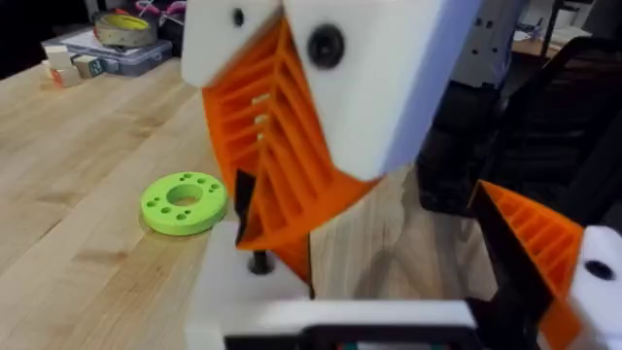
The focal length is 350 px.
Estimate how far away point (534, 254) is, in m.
0.140
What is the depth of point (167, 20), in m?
0.728
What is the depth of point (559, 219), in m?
0.144
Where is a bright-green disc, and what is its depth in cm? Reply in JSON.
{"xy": [185, 198], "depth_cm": 40.2}
